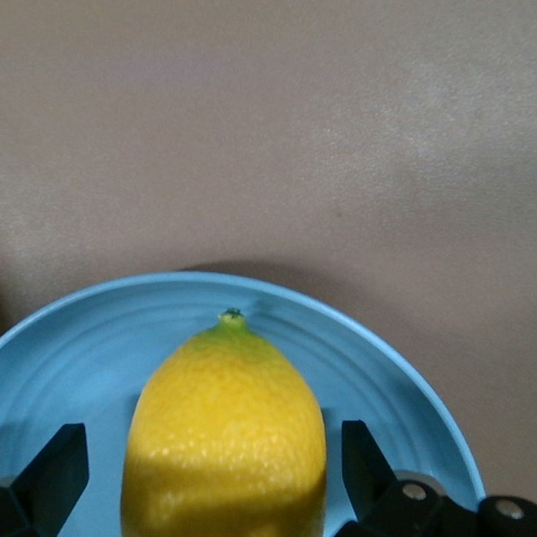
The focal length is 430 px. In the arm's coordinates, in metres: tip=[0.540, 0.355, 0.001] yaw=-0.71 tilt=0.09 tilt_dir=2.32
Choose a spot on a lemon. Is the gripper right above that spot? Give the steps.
Lemon: pixel (225, 458)
Going straight down, the gripper lands at: (217, 422)
Offset right in the picture ≈ 0.011 m
Offset up in the picture ≈ 0.020 m (measured parallel to the ground, though from here the point appears below the landing spot)
Picture right, in the arm's axes = (cos(yaw), sin(yaw)) = (cos(-0.71), sin(-0.71)) = (0.758, -0.652)
Picture up, in the arm's axes = (-sin(yaw), cos(yaw)) = (0.652, 0.758)
Move = offset right * picture right + offset up * picture up = 0.011 * (0.758, -0.652) + 0.020 * (0.652, 0.758) = (0.021, 0.008) m
Goal = tip + move = (0.540, 0.355) + (0.021, 0.008) = (0.561, 0.363) m
Distance to move = sqrt(0.021^2 + 0.008^2) = 0.022 m
Lined up (within 0.02 m)? 0.022 >= 0.02, so no
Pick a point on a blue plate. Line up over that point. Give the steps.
Blue plate: pixel (78, 360)
Going straight down, the gripper lands at: (217, 422)
Offset right in the picture ≈ -0.048 m
Offset up in the picture ≈ 0.028 m
Picture right, in the arm's axes = (cos(yaw), sin(yaw)) = (cos(-0.71), sin(-0.71)) = (0.758, -0.652)
Picture up, in the arm's axes = (-sin(yaw), cos(yaw)) = (0.652, 0.758)
Move = offset right * picture right + offset up * picture up = -0.048 * (0.758, -0.652) + 0.028 * (0.652, 0.758) = (-0.018, 0.053) m
Goal = tip + move = (0.540, 0.355) + (-0.018, 0.053) = (0.522, 0.408) m
Distance to move = sqrt((-0.018)^2 + 0.053^2) = 0.056 m
Lined up before the move (within 0.02 m)? 0.056 >= 0.02, so no
